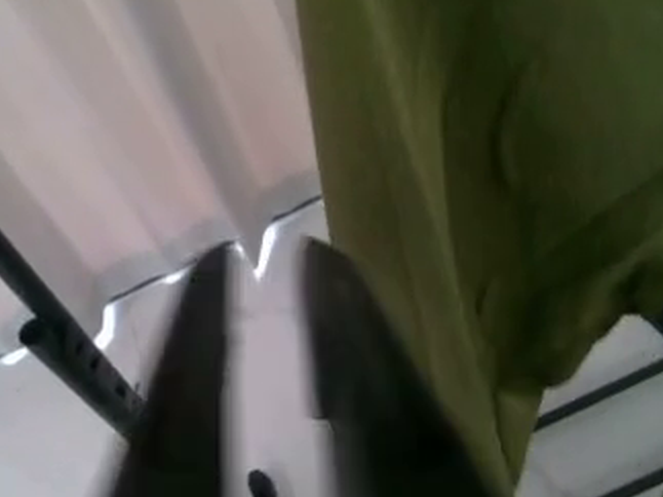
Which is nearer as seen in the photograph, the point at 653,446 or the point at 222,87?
the point at 653,446

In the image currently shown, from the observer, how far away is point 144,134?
124.2 centimetres

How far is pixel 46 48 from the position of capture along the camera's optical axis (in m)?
1.063

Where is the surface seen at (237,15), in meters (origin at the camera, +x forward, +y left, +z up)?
(1.178, 0.168, 0.408)

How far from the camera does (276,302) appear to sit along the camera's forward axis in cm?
139.4

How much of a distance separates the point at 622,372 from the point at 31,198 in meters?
1.085

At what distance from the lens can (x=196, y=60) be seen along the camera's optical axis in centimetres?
119.4

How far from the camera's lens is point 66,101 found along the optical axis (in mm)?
1137

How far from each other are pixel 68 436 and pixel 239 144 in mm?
689

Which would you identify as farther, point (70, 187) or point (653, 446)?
point (70, 187)

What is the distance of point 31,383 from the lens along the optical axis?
138.3 centimetres

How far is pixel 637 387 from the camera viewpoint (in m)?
1.134

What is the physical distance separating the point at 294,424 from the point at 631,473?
0.522 meters

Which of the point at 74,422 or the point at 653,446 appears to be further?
the point at 74,422

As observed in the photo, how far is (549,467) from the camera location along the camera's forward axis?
1.078 meters

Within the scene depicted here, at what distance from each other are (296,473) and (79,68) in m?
0.793

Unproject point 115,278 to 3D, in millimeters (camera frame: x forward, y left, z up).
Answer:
(1450, 485, -67)

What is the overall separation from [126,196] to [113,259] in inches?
6.88

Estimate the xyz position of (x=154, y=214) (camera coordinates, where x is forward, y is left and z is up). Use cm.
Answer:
(138.0, 37.4, 7.2)

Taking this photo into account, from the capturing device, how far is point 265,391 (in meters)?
1.260

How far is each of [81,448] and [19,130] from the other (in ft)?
2.063
